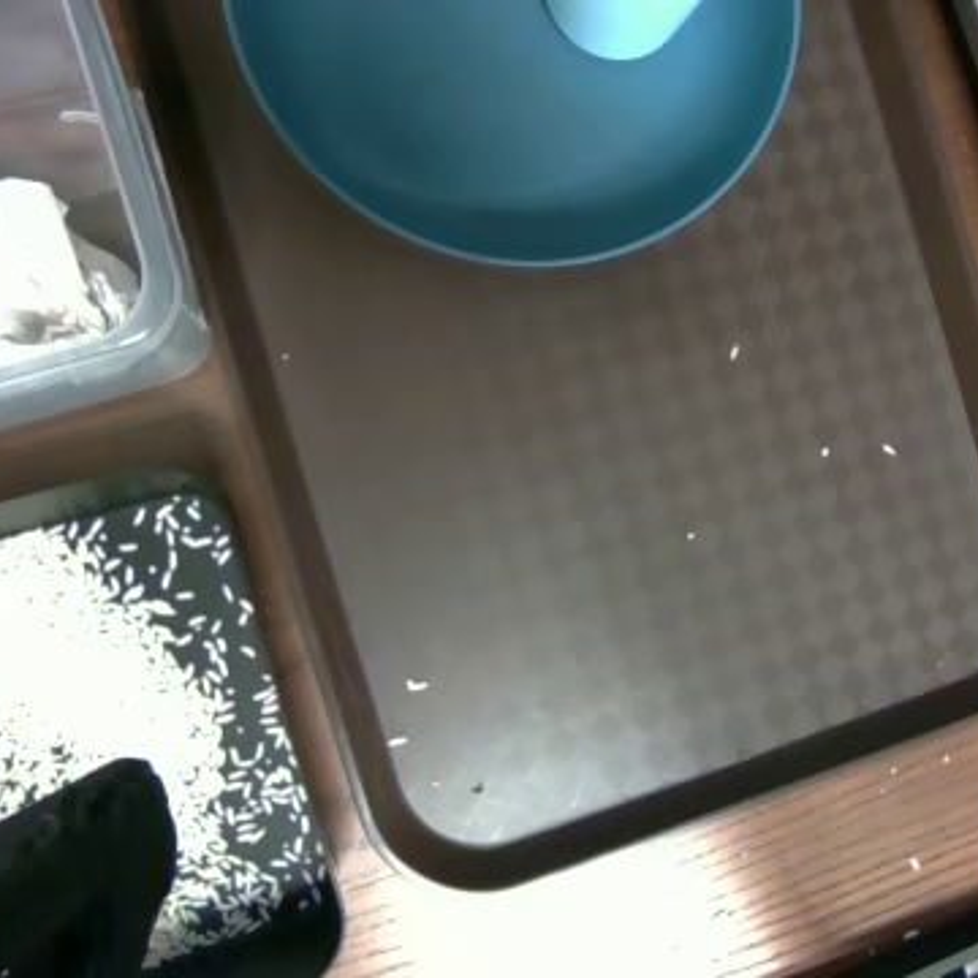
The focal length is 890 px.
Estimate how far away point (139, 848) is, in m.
0.091
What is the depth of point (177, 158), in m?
0.330
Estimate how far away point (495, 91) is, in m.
0.349
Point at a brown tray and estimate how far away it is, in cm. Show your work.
Position in the image: (650, 465)
Edge pixels: (269, 455), (977, 289)
Span in the image = sqrt((977 - 269)^2 + (455 - 289)^2) = 727 px
Real span ≈ 29.8 cm
Distance from the camera = focal length * real span / span in the image = 890 * 29.8 / 727 = 36.5 cm
